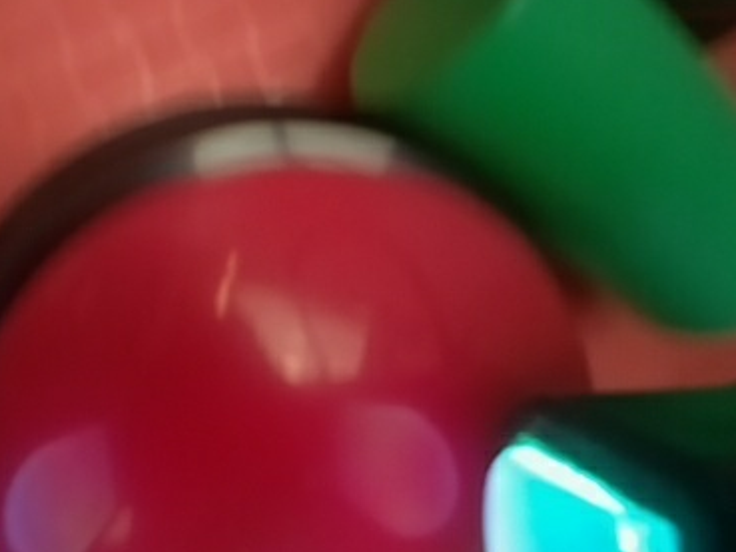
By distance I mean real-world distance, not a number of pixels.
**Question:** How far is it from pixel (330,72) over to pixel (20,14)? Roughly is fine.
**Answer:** The distance is about 4 centimeters.

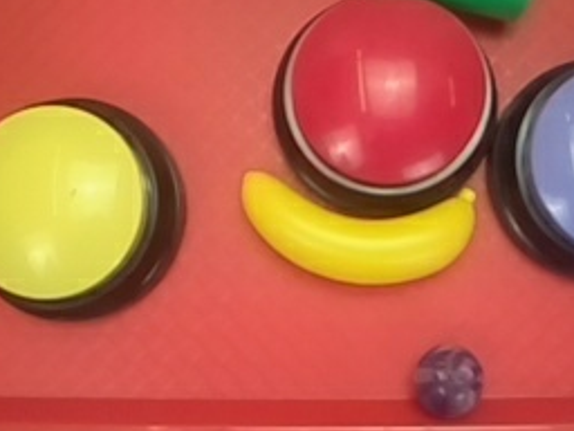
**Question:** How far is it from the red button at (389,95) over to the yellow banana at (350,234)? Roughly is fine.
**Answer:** The distance is about 5 centimeters.

